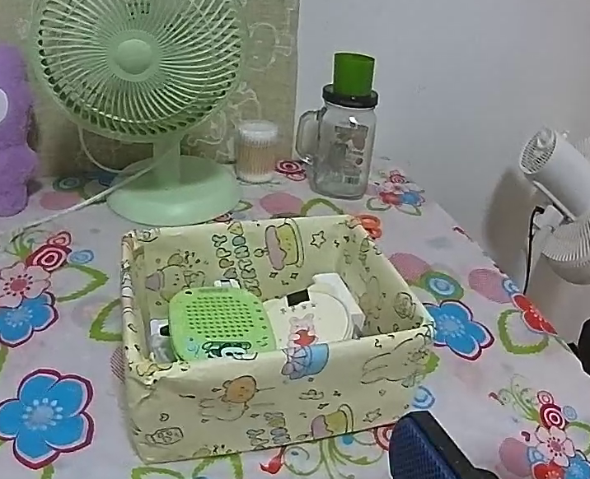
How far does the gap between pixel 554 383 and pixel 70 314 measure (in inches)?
17.96

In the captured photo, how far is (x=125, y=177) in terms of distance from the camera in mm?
624

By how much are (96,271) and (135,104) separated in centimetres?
17.5

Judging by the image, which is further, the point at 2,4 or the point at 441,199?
the point at 441,199

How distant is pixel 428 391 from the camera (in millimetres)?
397

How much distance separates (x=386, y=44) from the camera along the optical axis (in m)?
0.743

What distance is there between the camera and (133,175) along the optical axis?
1.960ft

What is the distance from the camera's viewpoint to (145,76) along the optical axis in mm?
444

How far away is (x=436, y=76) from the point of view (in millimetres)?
800

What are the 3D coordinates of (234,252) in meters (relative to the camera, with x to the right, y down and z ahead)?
(-0.049, 0.010, 0.409)

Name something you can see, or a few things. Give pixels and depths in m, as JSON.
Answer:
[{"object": "green desk fan", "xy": [141, 73], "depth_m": 0.441}, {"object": "green cap", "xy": [353, 74], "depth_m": 0.600}, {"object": "pale yellow cartoon-print storage box", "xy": [277, 388], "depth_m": 0.291}, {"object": "cotton-swab tub", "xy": [257, 151], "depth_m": 0.678}]

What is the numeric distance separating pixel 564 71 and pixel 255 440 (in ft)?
3.074

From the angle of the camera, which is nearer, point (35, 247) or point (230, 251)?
point (230, 251)

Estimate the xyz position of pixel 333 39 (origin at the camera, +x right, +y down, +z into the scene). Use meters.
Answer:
(0.067, -0.294, 0.714)

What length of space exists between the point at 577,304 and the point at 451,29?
95.0 cm

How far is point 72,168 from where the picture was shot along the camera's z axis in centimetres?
67.6

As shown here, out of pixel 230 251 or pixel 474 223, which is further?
pixel 474 223

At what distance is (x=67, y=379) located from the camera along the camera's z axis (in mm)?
361
